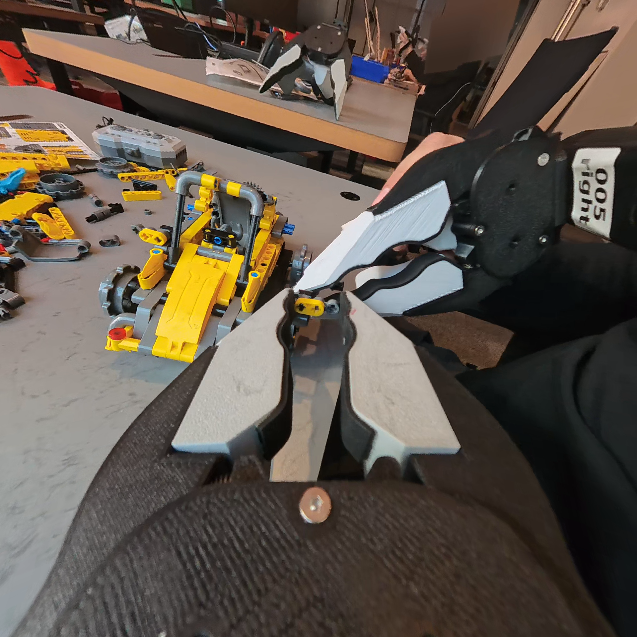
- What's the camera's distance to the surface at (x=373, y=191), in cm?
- roughly 49.5 cm
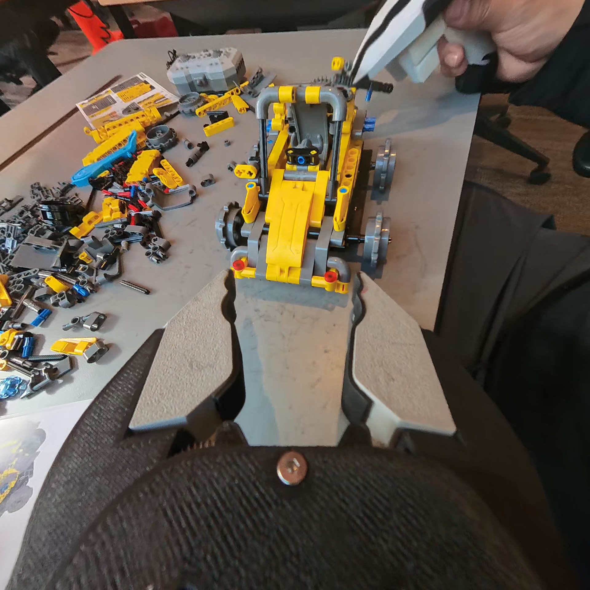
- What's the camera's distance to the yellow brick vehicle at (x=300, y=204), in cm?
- roughly 16.2 cm
